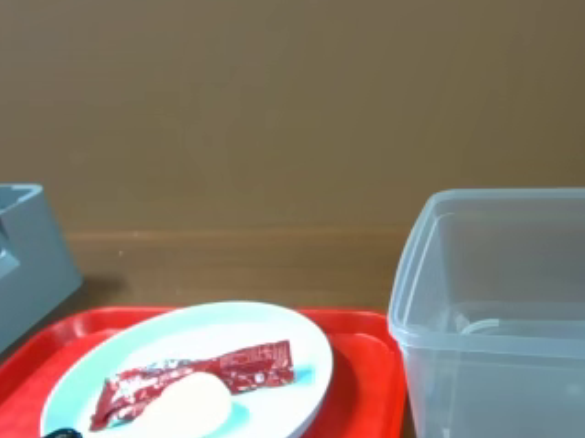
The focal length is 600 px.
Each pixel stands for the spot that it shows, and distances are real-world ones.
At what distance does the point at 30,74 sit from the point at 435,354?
58.3cm

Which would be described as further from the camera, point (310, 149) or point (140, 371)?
point (310, 149)

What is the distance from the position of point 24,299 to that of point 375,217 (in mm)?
337

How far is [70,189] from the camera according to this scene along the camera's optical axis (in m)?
0.73

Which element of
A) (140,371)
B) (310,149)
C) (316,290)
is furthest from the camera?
(310,149)

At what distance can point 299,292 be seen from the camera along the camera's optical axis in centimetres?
52.6

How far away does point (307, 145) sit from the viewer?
62.3 centimetres

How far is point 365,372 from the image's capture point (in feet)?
1.32

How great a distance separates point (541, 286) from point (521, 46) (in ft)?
0.78

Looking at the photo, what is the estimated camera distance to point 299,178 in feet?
2.10

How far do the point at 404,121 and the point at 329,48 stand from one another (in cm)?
10.1

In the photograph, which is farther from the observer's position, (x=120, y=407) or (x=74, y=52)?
(x=74, y=52)

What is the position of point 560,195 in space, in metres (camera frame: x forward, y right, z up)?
(0.379, 0.180, 0.016)

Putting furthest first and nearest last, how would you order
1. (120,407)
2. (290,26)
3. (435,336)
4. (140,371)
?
1. (290,26)
2. (140,371)
3. (120,407)
4. (435,336)

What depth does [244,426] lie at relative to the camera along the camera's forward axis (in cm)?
36.7

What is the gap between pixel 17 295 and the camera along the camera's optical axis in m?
0.53

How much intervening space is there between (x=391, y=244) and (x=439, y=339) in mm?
324

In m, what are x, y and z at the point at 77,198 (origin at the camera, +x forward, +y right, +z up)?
(0.733, -0.245, 0.022)

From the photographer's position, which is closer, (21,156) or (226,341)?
(226,341)

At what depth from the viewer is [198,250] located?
2.110 ft

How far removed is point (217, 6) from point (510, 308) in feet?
1.29

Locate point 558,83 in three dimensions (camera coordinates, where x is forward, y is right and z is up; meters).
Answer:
(0.526, 0.246, 0.126)

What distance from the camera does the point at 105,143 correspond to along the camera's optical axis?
2.267 ft
